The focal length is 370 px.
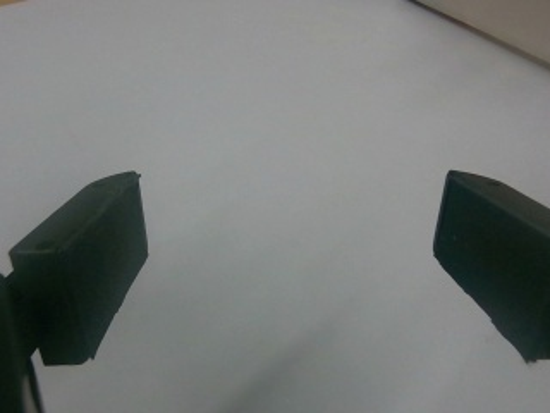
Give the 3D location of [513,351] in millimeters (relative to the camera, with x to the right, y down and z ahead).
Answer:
(103, 63, 163)

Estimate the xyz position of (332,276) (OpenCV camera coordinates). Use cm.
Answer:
(2.7, 3.3, 17.7)

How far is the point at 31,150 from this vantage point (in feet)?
0.687

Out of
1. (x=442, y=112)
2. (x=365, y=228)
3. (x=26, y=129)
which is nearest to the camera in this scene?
(x=365, y=228)

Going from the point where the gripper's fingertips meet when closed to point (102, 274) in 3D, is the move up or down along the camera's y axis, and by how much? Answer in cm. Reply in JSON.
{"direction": "down", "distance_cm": 1.9}

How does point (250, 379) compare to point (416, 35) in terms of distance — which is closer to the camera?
point (250, 379)

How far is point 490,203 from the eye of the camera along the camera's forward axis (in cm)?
7.3

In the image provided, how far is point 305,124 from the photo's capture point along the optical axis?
24.4cm

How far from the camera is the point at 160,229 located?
184mm

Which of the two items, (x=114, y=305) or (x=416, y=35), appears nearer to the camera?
(x=114, y=305)

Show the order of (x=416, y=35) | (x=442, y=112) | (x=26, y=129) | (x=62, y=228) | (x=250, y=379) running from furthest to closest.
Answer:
(x=416, y=35), (x=442, y=112), (x=26, y=129), (x=250, y=379), (x=62, y=228)

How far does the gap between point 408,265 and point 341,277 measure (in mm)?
35

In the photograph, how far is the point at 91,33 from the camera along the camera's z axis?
292mm

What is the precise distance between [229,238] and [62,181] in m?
0.097

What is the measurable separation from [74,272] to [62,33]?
295 mm

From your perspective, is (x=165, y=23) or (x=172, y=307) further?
(x=165, y=23)

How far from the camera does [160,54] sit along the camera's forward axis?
282 millimetres

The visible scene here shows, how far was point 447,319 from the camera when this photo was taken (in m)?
0.169

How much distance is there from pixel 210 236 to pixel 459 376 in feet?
0.410

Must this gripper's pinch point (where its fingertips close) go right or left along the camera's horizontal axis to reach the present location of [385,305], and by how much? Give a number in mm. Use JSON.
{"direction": "right", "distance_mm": 48}

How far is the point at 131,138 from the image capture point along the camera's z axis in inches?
8.76

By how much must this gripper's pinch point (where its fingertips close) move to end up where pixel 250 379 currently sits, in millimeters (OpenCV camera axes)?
(-12, 72, 38)

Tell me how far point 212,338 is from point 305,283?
0.048 m

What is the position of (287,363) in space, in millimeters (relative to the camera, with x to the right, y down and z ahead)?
(5, 64, 150)

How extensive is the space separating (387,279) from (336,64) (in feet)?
0.611

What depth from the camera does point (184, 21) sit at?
0.316 metres

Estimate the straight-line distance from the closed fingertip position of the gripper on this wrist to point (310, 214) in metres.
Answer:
0.093
